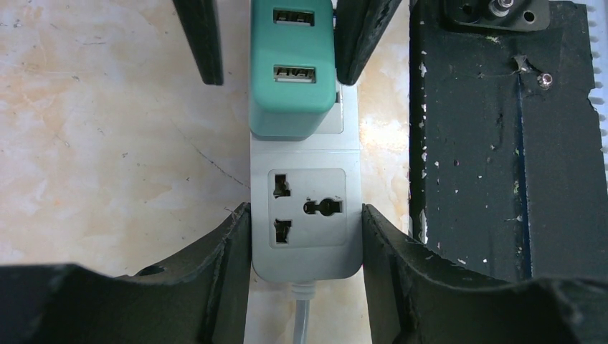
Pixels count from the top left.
The spot at (212, 248) sits 91 mm from the camera.
Going straight from the spot at (514, 88) to the spot at (201, 178) covers 194 mm.
The spot at (170, 99) is at a depth of 169 mm.
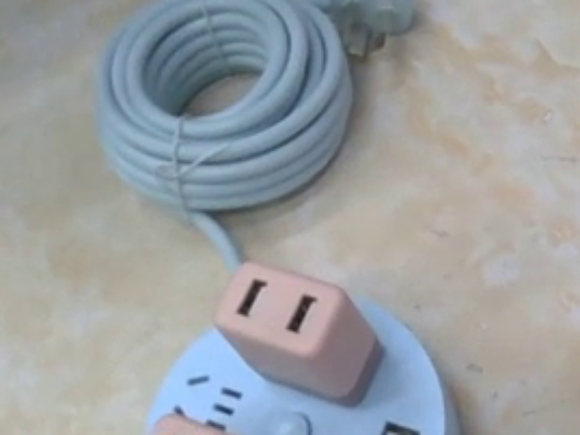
The spot at (229, 197) sits 387 mm from the camera.
Going straight from the spot at (425, 365) to the spot at (546, 192) covers 97 mm.
The spot at (436, 85) is at a depth of 409 mm.
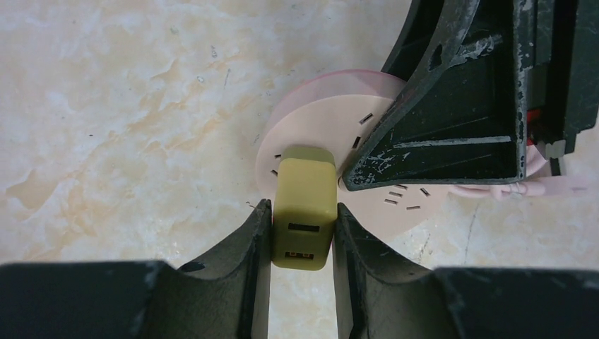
The spot at (443, 96) sits 123 mm from the camera.
Going straight from the spot at (270, 28) to the spot at (443, 96) covers 183 mm.
The spot at (478, 242) is at a depth of 262 mm.
